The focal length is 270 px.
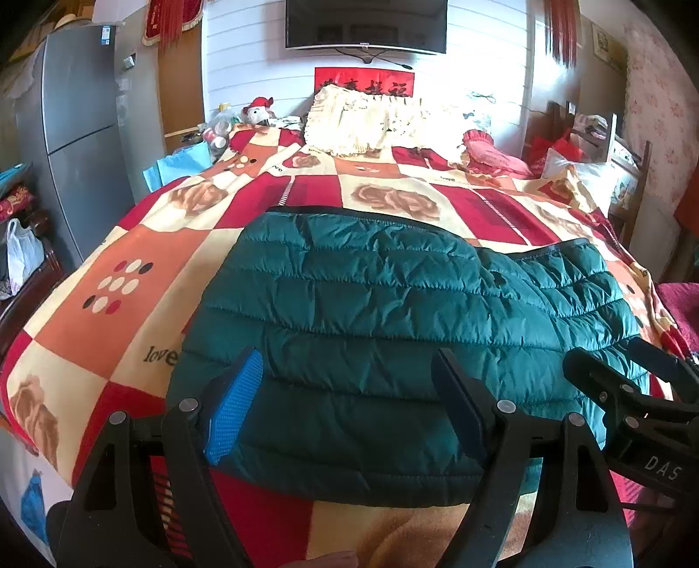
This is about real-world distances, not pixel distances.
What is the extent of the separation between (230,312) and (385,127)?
1003 millimetres

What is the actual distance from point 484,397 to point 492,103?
1374mm

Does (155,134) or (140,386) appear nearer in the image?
(140,386)

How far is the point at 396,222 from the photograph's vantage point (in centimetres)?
22.3

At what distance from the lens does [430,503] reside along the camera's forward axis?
0.362 ft

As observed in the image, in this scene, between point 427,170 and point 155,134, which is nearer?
point 427,170

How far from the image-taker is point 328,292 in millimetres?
175

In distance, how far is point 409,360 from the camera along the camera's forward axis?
5.55 inches

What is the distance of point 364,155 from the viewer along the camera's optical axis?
35.98 inches

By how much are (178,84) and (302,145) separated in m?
1.06

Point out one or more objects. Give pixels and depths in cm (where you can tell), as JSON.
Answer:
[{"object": "grey refrigerator", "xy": [83, 130]}, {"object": "white plastic bag", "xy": [22, 258]}, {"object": "bed", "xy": [130, 306], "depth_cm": 27.4}, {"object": "teal quilted jacket", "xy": [393, 306], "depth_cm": 16.1}]

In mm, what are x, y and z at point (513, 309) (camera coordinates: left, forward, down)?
(-113, 156, 15)

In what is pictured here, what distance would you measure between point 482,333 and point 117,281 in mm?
472

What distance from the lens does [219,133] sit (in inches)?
35.04

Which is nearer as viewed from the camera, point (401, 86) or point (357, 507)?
point (357, 507)

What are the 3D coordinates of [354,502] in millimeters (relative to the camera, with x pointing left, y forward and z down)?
(-5, 117, 123)

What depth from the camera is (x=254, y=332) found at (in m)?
0.16

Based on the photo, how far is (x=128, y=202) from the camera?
1.16m
